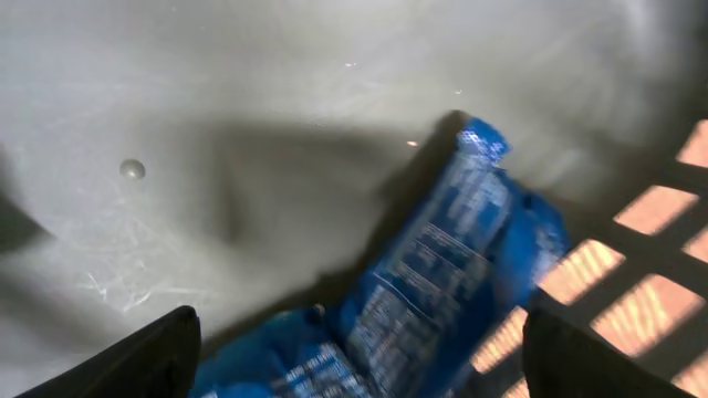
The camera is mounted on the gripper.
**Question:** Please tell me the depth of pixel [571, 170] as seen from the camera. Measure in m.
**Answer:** 0.165

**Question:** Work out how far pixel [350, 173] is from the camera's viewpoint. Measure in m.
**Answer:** 0.134

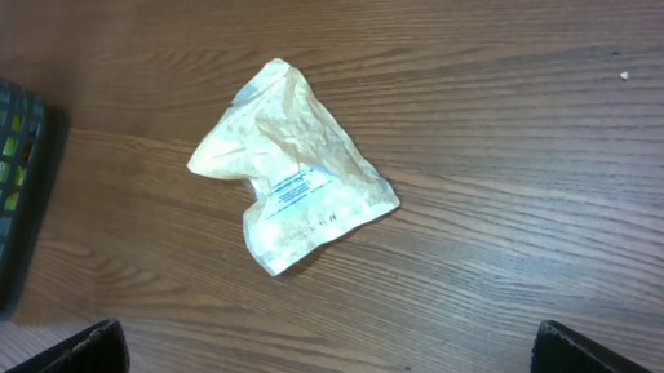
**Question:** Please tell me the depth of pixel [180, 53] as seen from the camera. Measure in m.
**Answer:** 0.554

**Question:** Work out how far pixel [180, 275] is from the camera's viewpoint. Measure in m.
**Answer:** 0.469

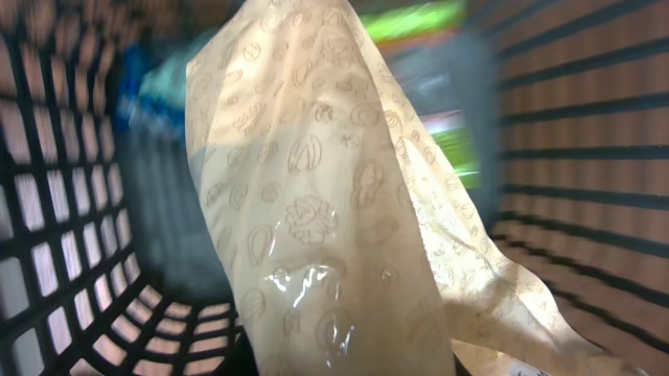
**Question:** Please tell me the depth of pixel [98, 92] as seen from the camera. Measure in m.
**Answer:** 0.253

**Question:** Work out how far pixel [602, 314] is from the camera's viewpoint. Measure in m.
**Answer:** 0.232

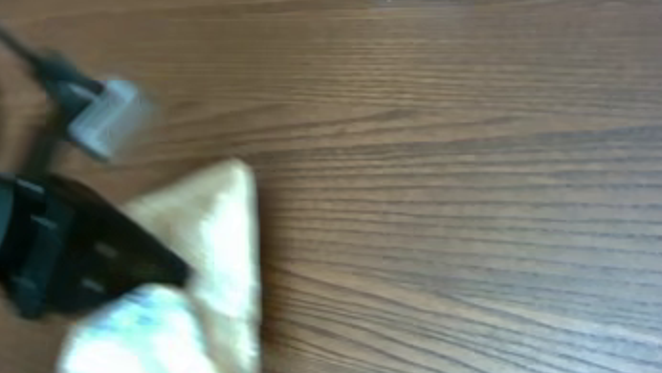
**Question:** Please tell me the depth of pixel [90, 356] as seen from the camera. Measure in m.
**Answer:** 0.388

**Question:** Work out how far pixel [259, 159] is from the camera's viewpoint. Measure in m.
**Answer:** 0.467

